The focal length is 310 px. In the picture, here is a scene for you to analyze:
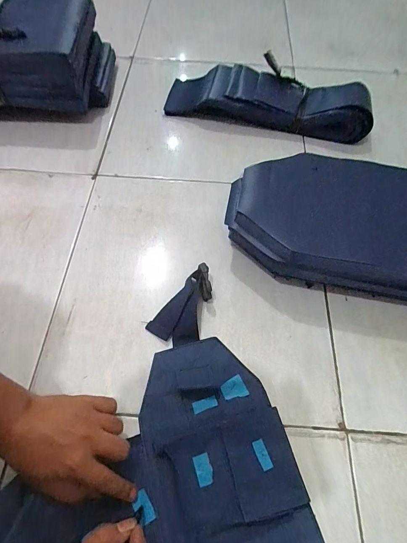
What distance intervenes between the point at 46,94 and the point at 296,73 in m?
0.56

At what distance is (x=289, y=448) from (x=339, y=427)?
0.229ft

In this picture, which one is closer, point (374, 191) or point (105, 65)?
point (374, 191)

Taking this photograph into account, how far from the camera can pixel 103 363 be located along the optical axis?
414 millimetres

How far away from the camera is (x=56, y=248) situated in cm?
49.7

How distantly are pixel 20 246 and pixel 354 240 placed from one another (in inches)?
19.44

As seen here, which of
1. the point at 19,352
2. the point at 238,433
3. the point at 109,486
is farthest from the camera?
the point at 19,352

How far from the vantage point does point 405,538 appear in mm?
327

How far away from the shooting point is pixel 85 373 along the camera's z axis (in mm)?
405

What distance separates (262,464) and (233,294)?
21.7 cm

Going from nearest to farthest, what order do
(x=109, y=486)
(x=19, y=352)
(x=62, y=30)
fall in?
(x=109, y=486)
(x=19, y=352)
(x=62, y=30)

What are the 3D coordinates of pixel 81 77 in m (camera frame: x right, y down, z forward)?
(-0.220, -0.350, 0.558)

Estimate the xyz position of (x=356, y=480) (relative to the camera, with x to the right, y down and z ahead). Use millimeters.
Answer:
(175, 238, 351)

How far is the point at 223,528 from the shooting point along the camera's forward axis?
32.8 cm

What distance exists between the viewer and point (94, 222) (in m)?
0.52

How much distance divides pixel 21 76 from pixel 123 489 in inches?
26.13

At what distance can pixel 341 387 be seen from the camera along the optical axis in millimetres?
404

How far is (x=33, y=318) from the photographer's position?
43.9 cm

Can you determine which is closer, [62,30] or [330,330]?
[330,330]

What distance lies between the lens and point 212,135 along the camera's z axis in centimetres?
63.4

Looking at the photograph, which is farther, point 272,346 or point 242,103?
point 242,103

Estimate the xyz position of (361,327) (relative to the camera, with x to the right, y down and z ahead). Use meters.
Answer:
(0.226, 0.080, 0.441)

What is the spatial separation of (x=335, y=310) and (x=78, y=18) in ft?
2.12
